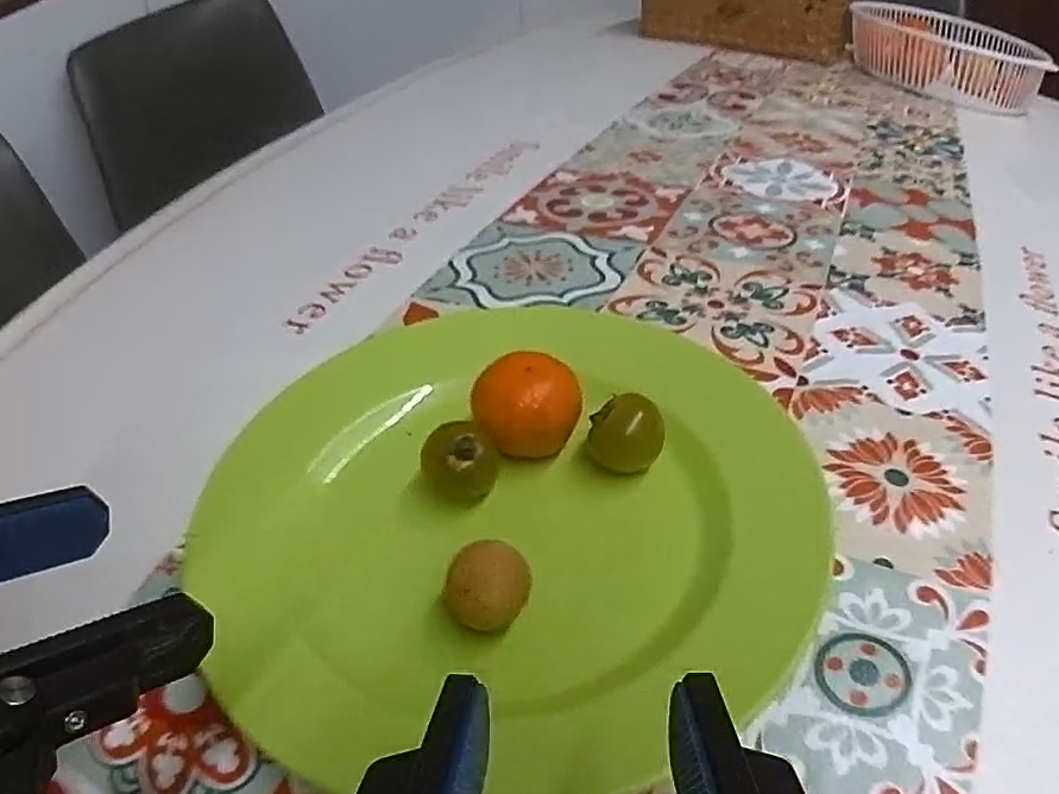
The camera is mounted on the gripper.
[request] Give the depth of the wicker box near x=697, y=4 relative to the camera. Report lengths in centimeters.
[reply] Looks like 74.5 cm.
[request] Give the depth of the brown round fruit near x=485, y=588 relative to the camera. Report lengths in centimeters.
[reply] Looks like 20.9 cm.
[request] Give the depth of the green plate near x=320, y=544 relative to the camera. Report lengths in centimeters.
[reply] Looks like 24.7 cm.
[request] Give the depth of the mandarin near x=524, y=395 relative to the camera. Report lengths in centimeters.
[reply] Looks like 25.4 cm.
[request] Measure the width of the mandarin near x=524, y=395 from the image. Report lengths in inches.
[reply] Roughly 1.5 in.
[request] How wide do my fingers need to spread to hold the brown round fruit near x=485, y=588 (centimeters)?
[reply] Maybe 2.4 cm.
